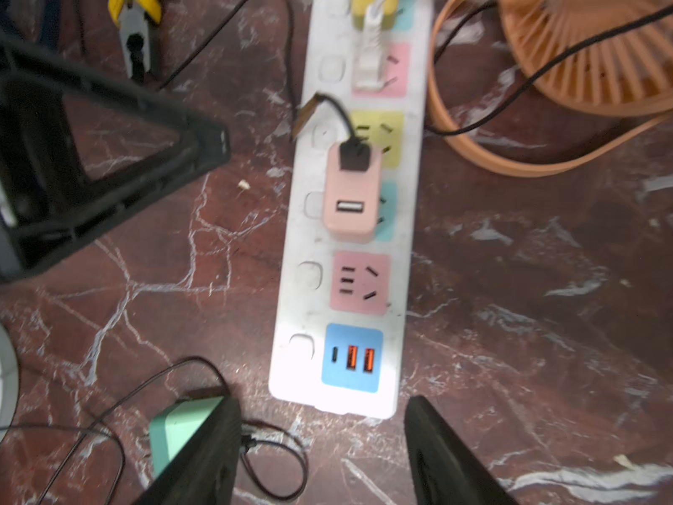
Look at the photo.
Q: which way do i move the gripper sideways to get away from the white plug near column 369, row 65?
A: left
Q: Does the orange fan near column 655, row 51 appear to the left or to the right of the white plug near column 369, row 65 in the frame?
A: right
Q: which direction does the white power strip near column 335, row 332 need to be dragged to reach the orange fan near column 655, row 51, right or left?
A: right
Q: i'm wondering: would 20 cm forward take the fingertips past the orange fan near column 655, row 51? Reply YES or NO.
A: YES
